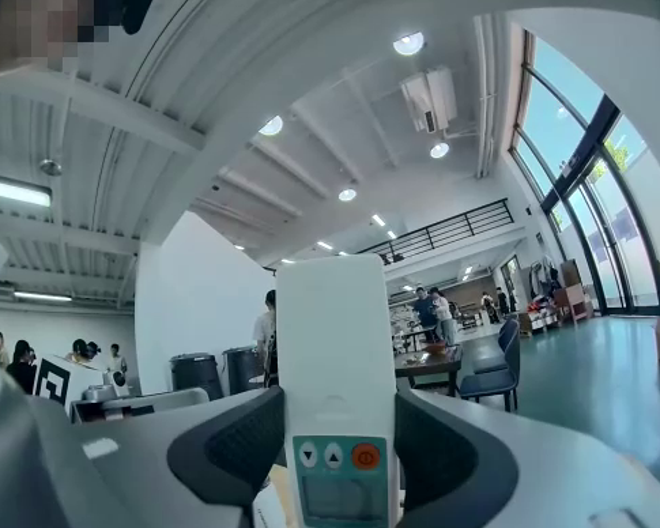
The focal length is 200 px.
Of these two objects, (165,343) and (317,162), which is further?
(317,162)

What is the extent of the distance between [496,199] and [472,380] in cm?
600.8

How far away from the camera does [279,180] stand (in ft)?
22.126

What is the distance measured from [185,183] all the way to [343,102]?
14.572 feet

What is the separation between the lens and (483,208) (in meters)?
5.049

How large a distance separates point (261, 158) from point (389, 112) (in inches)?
146.81

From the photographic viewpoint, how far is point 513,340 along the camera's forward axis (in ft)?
3.040

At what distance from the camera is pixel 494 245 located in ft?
15.472

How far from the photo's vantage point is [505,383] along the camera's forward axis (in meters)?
0.921

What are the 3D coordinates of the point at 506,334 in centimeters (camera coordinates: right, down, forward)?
(127.9, 47.4, 113.1)

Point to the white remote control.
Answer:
[335, 355]

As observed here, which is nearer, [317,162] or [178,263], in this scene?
[178,263]

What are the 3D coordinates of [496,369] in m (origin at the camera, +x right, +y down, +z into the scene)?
(1.330, 0.814, 1.216)

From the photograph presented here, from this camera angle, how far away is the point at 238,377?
2581 mm

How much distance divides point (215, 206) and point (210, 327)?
5494 mm

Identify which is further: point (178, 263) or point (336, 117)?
point (336, 117)

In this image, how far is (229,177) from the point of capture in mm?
5923

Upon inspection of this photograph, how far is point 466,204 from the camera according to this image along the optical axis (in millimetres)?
5375
